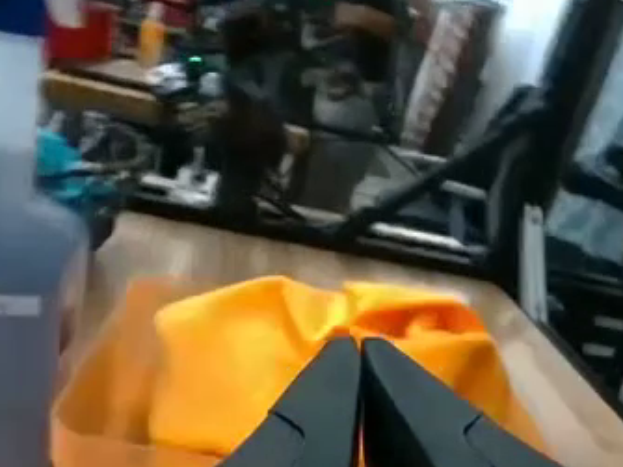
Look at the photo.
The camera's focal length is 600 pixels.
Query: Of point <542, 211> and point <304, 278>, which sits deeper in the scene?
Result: Point <542, 211>.
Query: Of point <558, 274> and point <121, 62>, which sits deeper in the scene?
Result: Point <121, 62>.
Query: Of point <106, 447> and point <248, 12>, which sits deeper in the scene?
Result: Point <248, 12>.
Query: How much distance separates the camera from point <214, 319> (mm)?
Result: About 370 mm.
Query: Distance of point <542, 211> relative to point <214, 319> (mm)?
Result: About 557 mm.
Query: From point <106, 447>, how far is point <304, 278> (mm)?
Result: About 426 mm.
